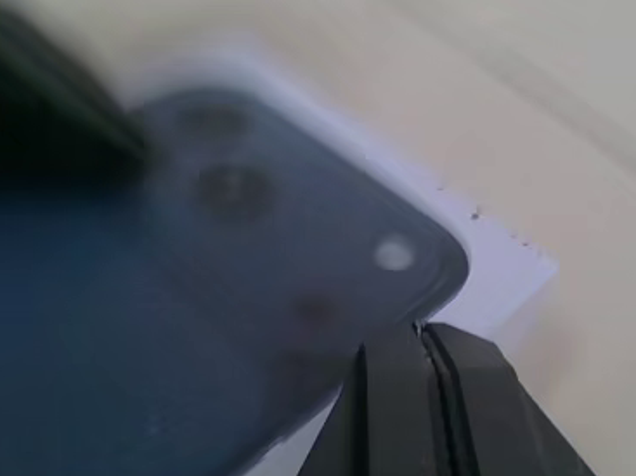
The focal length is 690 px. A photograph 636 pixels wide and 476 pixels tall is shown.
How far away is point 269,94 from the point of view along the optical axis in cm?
16.0

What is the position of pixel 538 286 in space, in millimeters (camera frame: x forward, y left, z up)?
(124, -41, -9)

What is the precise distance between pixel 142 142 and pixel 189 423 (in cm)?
5.9

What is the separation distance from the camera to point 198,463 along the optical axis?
98mm

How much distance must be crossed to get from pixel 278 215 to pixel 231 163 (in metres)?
0.017

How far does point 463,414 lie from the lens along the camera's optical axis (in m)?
0.068

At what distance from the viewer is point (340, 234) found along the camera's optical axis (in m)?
0.130

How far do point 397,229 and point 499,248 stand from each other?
2.0 cm

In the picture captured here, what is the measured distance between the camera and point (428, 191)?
0.140 m

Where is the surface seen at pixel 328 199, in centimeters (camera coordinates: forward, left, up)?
(13.6, -0.2, 0.7)

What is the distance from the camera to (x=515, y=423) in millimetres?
67

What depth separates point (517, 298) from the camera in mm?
121

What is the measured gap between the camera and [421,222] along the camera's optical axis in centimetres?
13.3

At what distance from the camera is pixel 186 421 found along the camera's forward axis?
0.102 meters

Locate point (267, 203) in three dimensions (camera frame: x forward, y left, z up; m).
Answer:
(0.135, 0.009, 0.007)
